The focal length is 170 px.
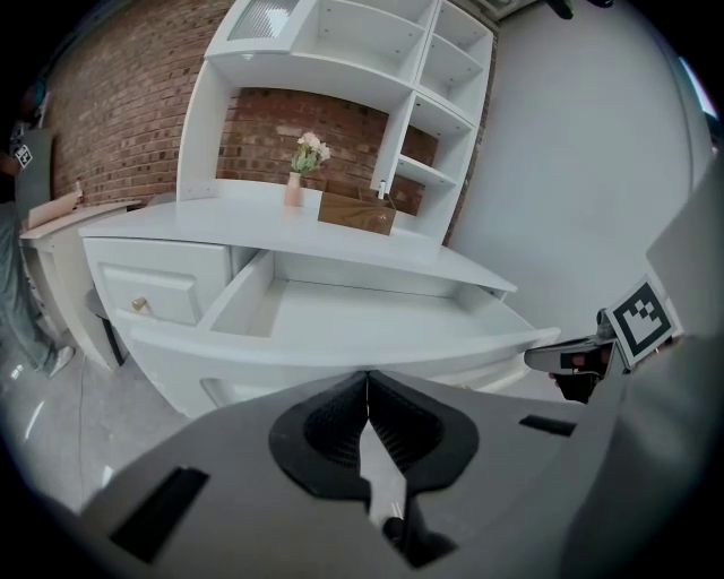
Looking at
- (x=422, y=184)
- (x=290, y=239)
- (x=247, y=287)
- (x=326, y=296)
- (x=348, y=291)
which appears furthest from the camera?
(x=422, y=184)

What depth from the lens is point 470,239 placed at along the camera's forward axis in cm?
86.3

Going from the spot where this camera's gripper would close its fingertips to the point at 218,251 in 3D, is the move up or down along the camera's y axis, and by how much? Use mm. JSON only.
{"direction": "up", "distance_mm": 100}

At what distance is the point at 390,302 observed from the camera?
390 millimetres

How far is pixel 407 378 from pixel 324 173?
866mm

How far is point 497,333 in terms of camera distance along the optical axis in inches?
14.14

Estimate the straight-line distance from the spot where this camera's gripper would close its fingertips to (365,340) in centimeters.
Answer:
14.8

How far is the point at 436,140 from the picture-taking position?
68.7 centimetres

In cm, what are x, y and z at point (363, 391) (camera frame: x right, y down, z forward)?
(0.0, 6.5, 9.7)

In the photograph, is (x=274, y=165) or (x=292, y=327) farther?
(x=274, y=165)

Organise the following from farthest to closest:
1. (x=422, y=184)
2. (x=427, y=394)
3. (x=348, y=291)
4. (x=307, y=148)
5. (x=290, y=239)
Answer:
1. (x=422, y=184)
2. (x=307, y=148)
3. (x=348, y=291)
4. (x=290, y=239)
5. (x=427, y=394)

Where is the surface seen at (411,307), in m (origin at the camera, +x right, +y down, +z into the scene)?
(0.113, 0.046, 0.394)

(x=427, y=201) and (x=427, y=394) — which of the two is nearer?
(x=427, y=394)

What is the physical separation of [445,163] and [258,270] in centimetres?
81.4

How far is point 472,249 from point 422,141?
63.1cm

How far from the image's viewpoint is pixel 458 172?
0.534m

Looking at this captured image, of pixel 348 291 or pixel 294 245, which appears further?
pixel 348 291

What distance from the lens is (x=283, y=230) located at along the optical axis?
26.7 cm

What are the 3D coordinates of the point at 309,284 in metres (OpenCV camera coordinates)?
(-0.121, -0.008, 0.375)

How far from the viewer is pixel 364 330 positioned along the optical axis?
10.94 inches

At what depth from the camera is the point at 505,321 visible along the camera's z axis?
0.346 m

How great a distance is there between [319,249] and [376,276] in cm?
20.8

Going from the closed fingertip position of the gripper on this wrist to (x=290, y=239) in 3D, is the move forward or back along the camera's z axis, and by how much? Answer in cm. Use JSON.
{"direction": "forward", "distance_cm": 11.9}

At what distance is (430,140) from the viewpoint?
2.248 feet

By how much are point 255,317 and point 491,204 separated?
108.8cm

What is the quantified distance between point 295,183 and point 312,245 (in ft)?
1.744

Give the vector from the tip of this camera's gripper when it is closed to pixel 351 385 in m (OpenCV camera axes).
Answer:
(-0.015, 0.000, -0.024)
